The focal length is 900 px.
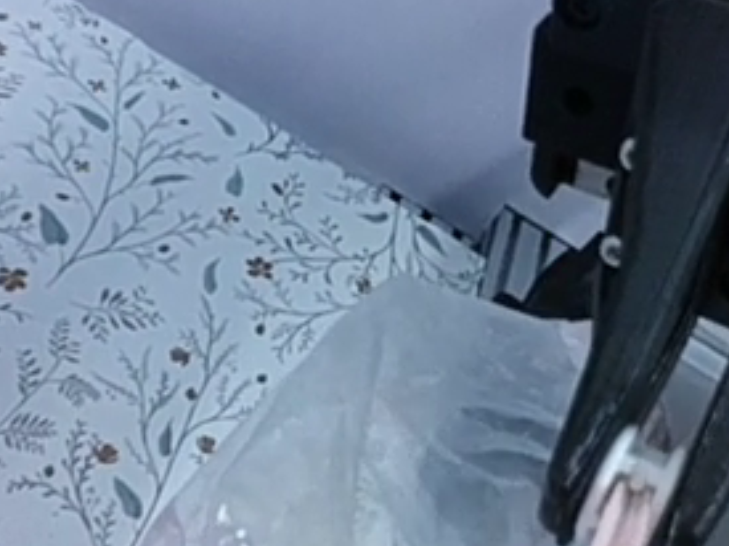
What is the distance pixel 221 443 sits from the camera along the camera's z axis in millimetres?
476

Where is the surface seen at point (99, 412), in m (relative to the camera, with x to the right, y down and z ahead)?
(-0.138, 0.072, 0.452)

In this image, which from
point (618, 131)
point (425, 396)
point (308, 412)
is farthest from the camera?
point (425, 396)

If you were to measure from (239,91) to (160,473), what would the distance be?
385mm

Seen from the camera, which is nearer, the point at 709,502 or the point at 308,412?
the point at 709,502

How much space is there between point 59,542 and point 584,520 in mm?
351

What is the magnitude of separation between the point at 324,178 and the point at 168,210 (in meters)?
0.141

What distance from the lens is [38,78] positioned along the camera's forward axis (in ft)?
1.958

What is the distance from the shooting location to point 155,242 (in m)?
0.551

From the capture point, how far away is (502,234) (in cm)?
72.6

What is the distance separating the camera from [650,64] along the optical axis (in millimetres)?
123

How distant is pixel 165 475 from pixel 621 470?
1.239 ft

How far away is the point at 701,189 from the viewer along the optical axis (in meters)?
0.114

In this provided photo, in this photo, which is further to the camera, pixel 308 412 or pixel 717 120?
pixel 308 412

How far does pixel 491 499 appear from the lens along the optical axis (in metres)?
0.530

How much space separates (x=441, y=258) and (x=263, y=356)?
0.196 meters

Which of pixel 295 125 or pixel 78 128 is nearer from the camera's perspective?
pixel 78 128

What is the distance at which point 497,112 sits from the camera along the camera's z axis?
68.8 cm

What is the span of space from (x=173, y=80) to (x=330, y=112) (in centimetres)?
13.2

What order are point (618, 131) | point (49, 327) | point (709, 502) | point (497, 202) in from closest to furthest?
point (709, 502)
point (618, 131)
point (49, 327)
point (497, 202)

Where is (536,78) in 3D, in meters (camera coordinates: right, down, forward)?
(0.031, -0.036, 0.161)

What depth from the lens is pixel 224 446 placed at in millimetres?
473

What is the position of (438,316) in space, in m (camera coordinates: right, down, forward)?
(0.050, 0.030, 0.612)
